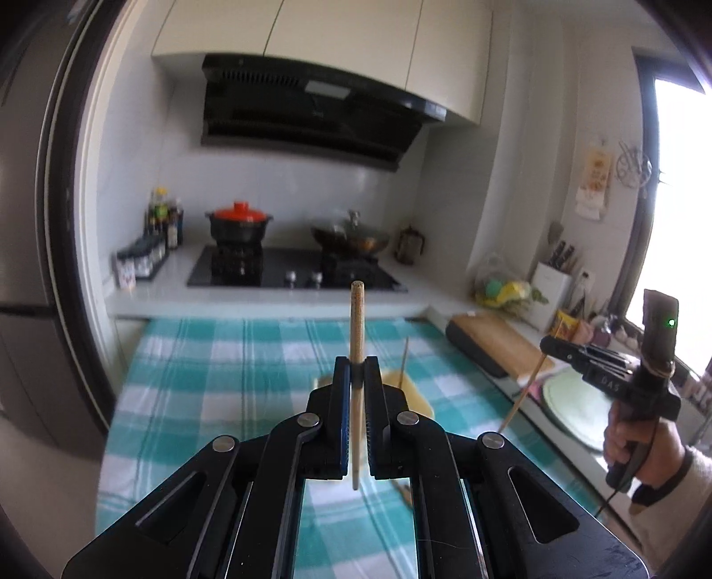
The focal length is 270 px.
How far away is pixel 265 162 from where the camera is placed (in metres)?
1.045

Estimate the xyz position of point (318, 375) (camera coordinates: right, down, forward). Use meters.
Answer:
(-0.076, 0.177, 0.580)

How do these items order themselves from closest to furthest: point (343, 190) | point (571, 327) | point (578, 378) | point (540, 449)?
point (540, 449) < point (578, 378) < point (571, 327) < point (343, 190)

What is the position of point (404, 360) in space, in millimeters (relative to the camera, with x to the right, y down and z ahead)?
(131, 170, 682)

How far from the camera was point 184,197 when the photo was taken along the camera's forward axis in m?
0.967

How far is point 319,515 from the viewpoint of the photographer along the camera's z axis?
0.292 meters

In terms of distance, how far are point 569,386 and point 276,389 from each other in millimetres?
746

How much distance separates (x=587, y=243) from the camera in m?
0.785

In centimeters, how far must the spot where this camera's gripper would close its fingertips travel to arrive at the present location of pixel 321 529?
31.9

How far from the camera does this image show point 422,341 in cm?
79.2

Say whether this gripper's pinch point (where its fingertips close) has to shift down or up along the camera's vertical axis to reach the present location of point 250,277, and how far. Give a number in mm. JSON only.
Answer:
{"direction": "up", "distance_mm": 89}

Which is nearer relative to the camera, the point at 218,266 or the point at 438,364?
the point at 438,364

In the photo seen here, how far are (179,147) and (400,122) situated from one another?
93.7 cm

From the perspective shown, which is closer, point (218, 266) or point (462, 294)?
point (218, 266)

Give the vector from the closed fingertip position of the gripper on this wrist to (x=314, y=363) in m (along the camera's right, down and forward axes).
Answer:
(-0.089, 0.123, 0.483)

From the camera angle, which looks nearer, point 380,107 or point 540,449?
point 540,449

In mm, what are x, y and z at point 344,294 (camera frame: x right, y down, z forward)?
(-30, -2, 864)

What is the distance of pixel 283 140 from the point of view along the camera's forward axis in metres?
0.955

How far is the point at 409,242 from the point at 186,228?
41.40 inches

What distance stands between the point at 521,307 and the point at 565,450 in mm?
634

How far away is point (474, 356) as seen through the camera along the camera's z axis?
70.2 cm

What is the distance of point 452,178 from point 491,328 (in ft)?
2.293

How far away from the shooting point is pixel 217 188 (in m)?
1.014

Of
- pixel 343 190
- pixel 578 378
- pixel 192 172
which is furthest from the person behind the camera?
pixel 343 190

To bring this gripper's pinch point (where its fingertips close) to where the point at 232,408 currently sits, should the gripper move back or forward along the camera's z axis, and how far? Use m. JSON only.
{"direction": "forward", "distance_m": 0.307}

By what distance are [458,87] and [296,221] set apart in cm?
92.7

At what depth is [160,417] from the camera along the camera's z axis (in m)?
0.360
